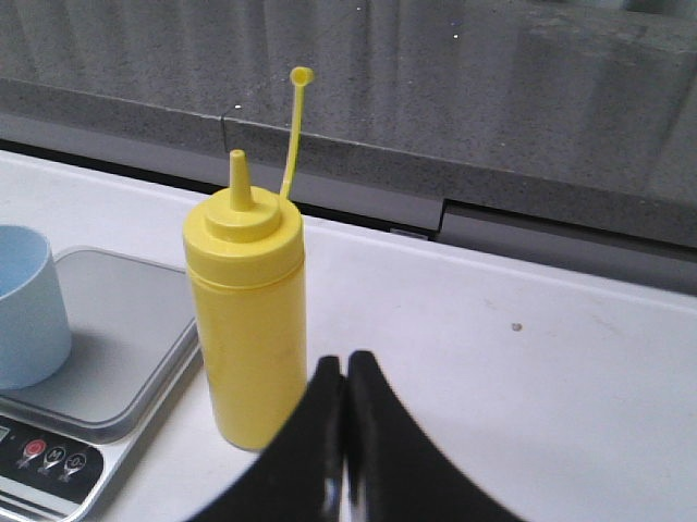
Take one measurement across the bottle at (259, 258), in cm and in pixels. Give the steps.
Real size ≈ 5.9 cm
Endpoints: (187, 257), (304, 260)
Apparent size = sqrt((304 - 187)^2 + (260 - 257)^2) = 117 px
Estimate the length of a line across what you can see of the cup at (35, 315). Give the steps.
Real size ≈ 9.4 cm
Endpoints: (35, 232), (35, 384)
Apparent size = 384 - 232 = 152 px
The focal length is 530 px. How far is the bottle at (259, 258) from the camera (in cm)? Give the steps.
Depth = focal length * real size / apparent size = 530 * 5.9 / 117 = 26.7 cm
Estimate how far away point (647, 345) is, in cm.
43.8
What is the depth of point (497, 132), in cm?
52.2
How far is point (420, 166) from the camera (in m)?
0.484
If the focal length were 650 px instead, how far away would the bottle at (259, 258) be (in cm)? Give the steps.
Depth = focal length * real size / apparent size = 650 * 5.9 / 117 = 32.8 cm
